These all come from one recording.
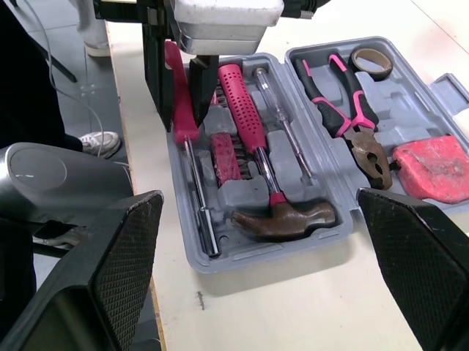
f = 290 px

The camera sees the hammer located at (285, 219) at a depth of 21 cm.
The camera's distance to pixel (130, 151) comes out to 25 cm.
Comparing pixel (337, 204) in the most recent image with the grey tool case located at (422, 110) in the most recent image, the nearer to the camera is pixel (337, 204) in the most recent image.
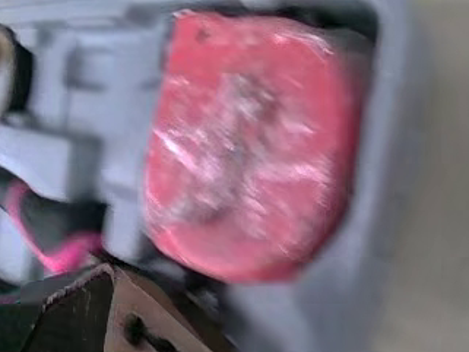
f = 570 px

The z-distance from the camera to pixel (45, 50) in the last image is 20 cm.
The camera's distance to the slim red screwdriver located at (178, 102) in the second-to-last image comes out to 22 cm.
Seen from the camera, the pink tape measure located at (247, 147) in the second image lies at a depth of 12 cm.
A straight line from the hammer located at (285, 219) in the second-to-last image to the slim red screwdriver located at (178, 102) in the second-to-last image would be 12 cm long.
